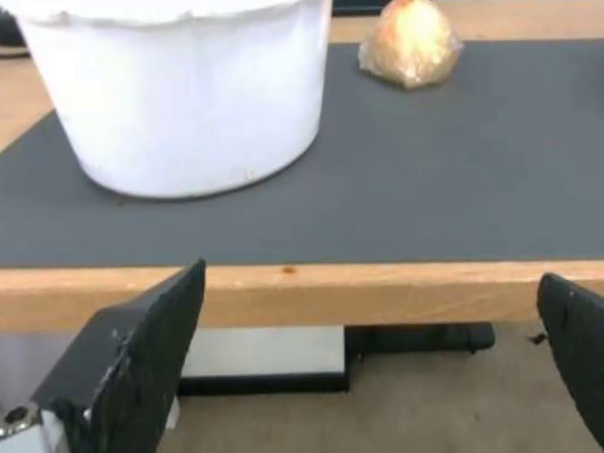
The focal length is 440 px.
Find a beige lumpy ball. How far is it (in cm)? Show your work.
Pixel: (413, 48)
Edge pixels: (376, 25), (456, 62)
Size in the image = √((456 − 376)² + (62 − 25)²) = 88 px
True size ≈ 8.5 cm
Depth = focal length × true size ÷ size in the image = 440 × 8.5 ÷ 88 = 42.5 cm
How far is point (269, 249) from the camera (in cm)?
26.4
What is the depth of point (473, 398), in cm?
118.5
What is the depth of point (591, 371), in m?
0.10
